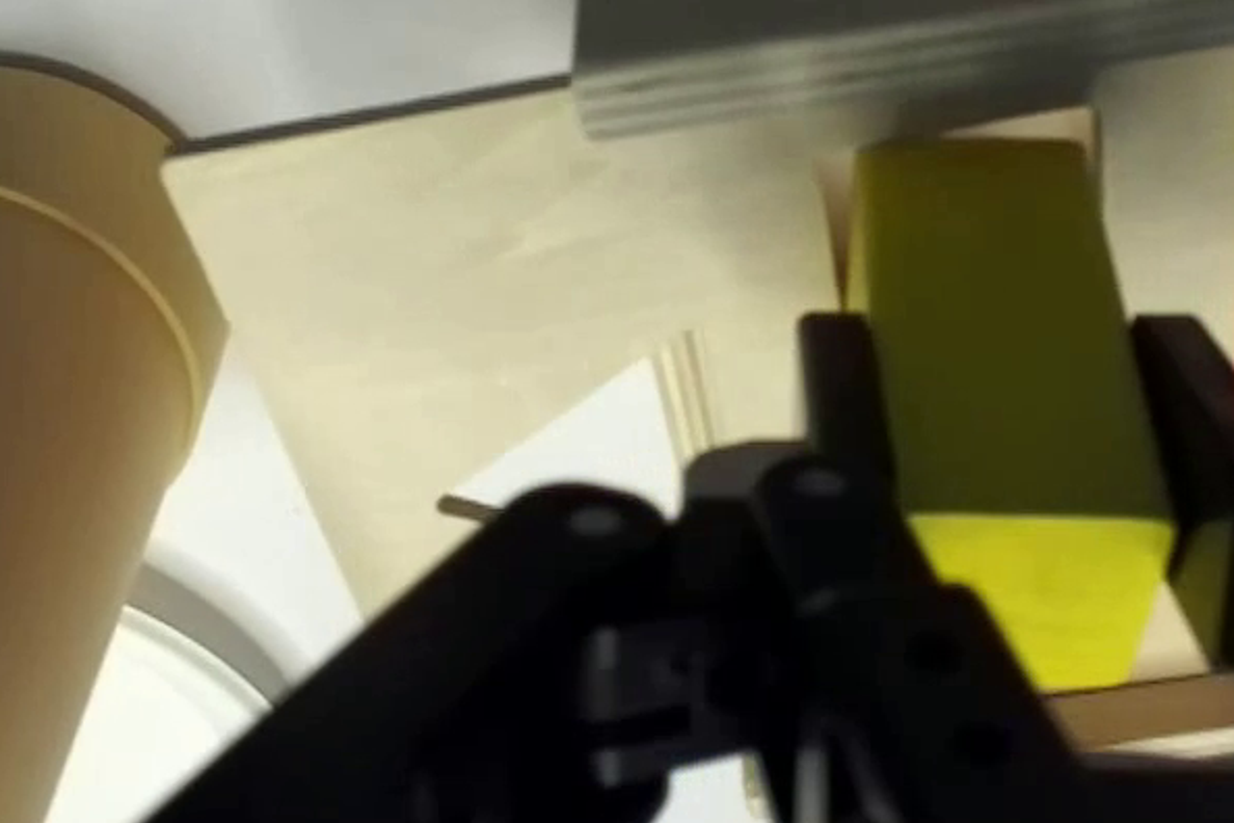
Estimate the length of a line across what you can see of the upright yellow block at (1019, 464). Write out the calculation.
True size ≈ 6.4 cm
Edge pixels: (947, 137), (1070, 694)
Apparent size = √((1070 − 947)² + (694 − 137)²) = 570 px
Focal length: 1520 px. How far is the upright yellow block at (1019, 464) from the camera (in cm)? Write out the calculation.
Distance from the camera = focal length × true size ÷ apparent size = 1520 × 6.4 ÷ 570 = 17.1 cm
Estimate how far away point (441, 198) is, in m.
0.192
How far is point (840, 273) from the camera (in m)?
0.197
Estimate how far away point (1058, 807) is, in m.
0.082
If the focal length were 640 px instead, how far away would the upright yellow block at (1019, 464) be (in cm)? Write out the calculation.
Distance from the camera = focal length × true size ÷ apparent size = 640 × 6.4 ÷ 570 = 7.2 cm
